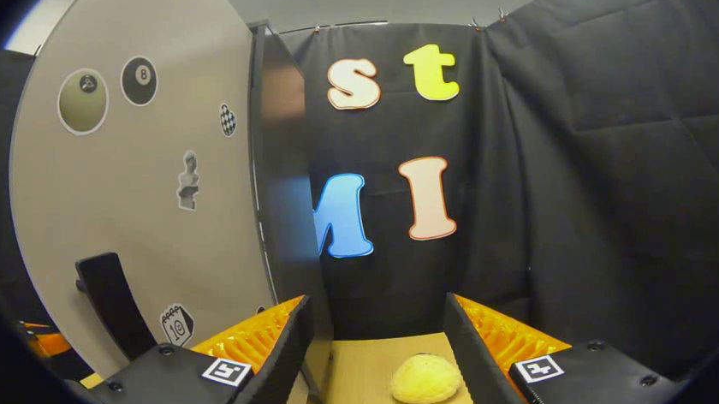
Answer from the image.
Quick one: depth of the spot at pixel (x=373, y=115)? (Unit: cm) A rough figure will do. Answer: 90
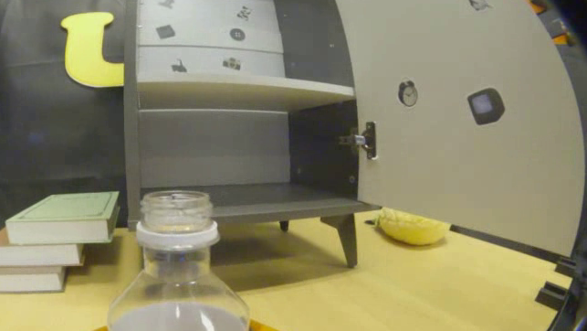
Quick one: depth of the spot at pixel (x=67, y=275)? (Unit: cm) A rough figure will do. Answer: 34
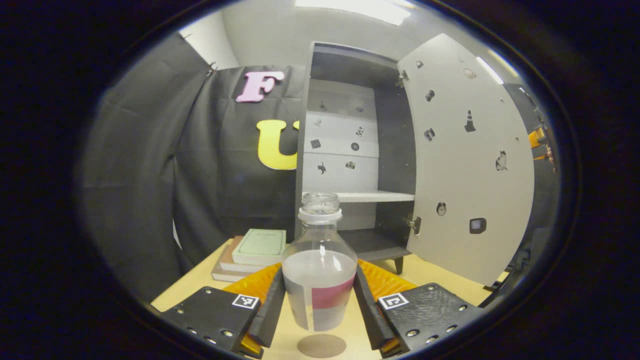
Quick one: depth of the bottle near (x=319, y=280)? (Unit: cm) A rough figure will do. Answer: 9
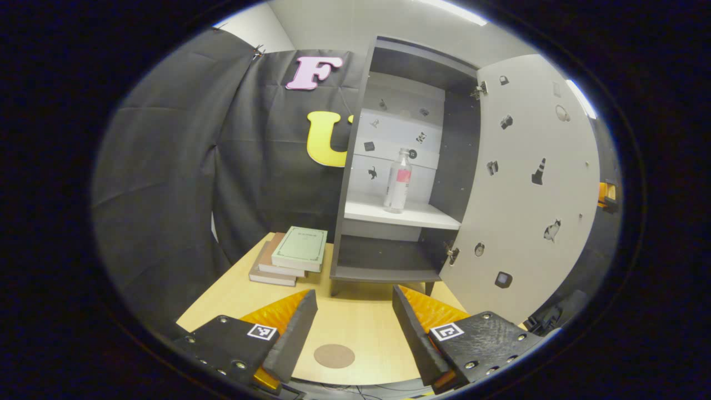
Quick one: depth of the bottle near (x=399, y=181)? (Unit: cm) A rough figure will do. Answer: 49
